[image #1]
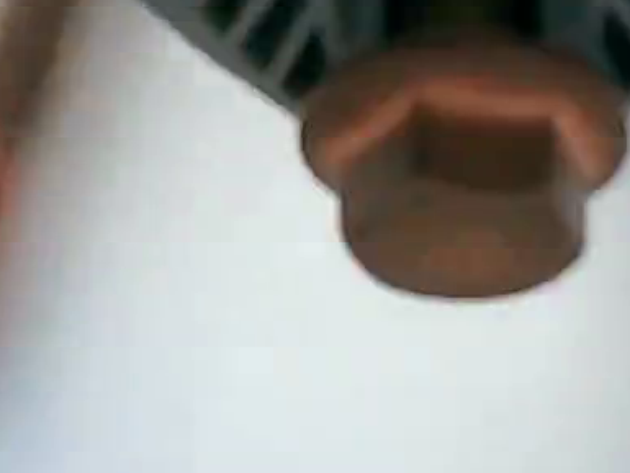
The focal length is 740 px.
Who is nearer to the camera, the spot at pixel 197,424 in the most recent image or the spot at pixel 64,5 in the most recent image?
the spot at pixel 64,5 in the most recent image
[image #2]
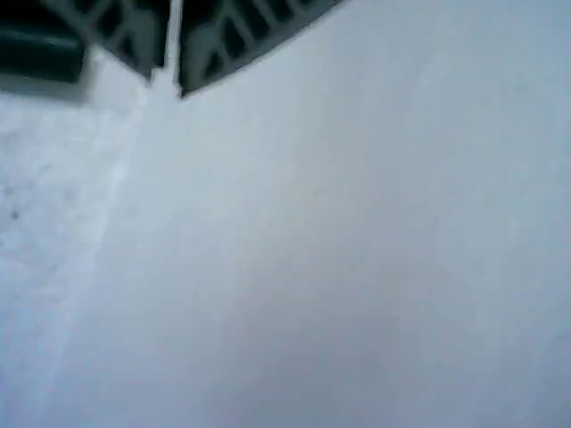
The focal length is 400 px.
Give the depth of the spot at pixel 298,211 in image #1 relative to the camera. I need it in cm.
18.2 centimetres
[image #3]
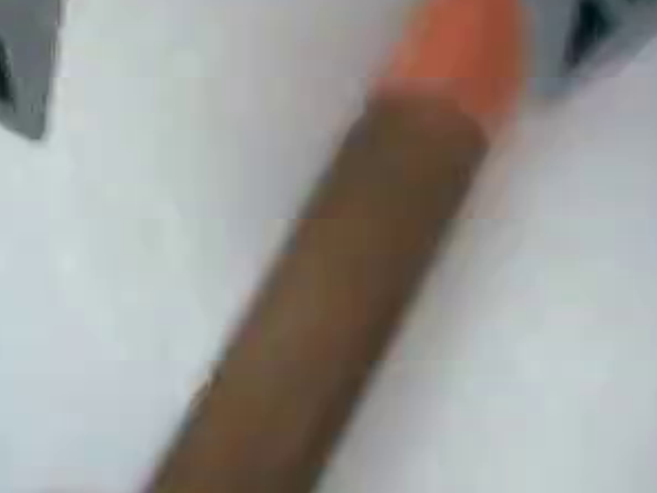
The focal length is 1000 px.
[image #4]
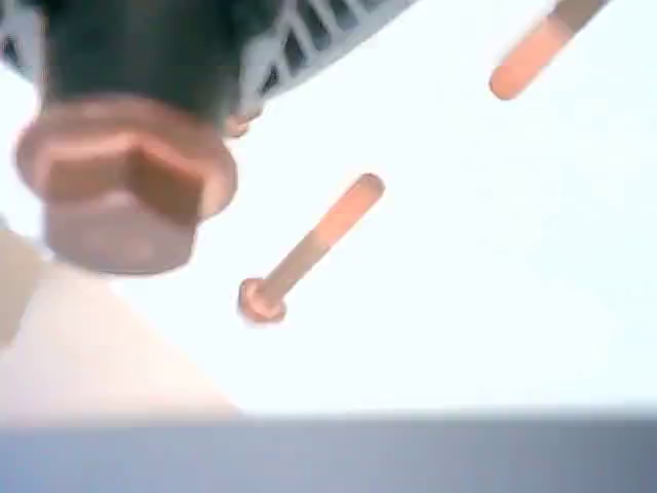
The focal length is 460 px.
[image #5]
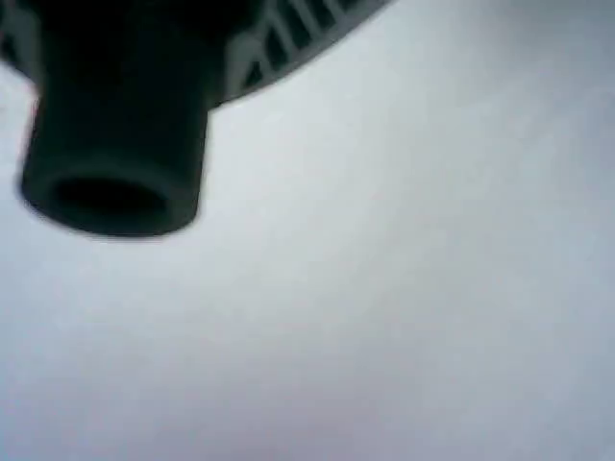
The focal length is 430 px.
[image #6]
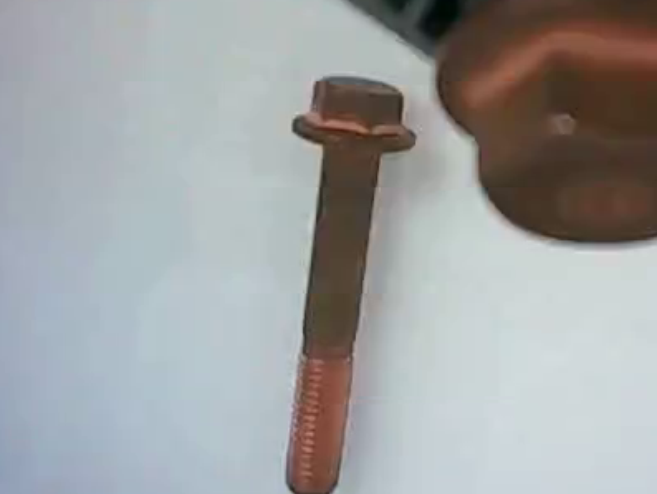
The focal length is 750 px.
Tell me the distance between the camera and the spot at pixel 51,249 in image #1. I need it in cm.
17.8 centimetres
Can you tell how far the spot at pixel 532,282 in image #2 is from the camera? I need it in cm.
26.9 centimetres
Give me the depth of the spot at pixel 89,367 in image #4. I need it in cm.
23.4 centimetres
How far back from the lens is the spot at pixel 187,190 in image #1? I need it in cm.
17.8 centimetres
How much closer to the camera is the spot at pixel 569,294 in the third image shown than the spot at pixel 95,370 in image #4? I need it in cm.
6.8 centimetres
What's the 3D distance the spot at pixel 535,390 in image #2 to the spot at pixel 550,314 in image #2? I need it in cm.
5.5 centimetres
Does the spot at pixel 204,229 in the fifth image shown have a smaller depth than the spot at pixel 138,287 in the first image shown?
no
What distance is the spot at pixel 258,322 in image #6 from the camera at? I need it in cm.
27.5 centimetres
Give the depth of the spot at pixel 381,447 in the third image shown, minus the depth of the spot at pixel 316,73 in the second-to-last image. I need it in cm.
-8.9 centimetres
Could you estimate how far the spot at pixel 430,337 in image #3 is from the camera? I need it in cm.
16.8 centimetres
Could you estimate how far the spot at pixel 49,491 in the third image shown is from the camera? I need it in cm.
17.6 centimetres
